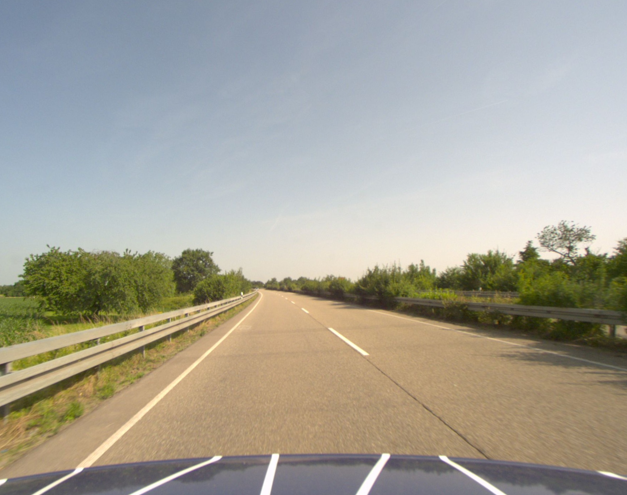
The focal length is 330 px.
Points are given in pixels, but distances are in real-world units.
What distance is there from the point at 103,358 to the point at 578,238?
51746 mm

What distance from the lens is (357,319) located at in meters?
15.8

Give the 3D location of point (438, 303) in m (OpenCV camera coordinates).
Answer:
(5.41, 2.53, 15.04)

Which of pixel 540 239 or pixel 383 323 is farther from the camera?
pixel 540 239

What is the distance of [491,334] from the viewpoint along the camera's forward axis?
34.1 feet

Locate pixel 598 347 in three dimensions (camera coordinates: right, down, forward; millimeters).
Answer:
(6322, 2313, 7922)

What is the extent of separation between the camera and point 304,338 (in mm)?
10380

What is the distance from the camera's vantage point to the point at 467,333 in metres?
10.5

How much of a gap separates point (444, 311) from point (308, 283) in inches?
1934

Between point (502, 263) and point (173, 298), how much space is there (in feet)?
181

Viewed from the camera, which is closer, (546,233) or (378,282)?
(378,282)

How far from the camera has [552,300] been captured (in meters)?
9.27

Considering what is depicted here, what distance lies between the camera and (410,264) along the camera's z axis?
58993mm

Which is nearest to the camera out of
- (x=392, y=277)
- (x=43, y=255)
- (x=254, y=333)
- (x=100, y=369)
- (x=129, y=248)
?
(x=100, y=369)

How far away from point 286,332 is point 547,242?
45156 millimetres

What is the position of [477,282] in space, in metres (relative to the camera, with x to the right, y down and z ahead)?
(17.68, 4.11, 38.12)

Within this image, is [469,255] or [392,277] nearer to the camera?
[392,277]

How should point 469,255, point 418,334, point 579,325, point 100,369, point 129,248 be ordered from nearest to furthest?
point 100,369 < point 579,325 < point 418,334 < point 129,248 < point 469,255

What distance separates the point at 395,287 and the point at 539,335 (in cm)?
1065

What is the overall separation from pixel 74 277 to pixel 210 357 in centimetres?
3150

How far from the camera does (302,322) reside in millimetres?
14910

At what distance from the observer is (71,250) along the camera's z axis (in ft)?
104

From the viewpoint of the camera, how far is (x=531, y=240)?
50356mm
